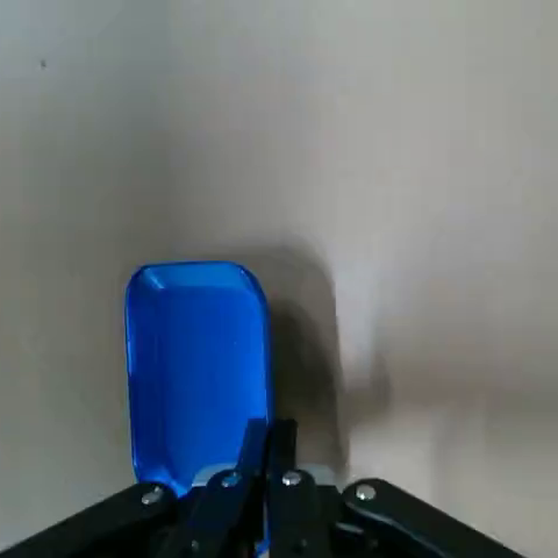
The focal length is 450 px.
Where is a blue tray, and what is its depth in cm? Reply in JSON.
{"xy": [197, 316], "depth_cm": 17.6}
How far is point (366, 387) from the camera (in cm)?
16.2
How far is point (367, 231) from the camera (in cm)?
15.5
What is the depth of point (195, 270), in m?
0.17
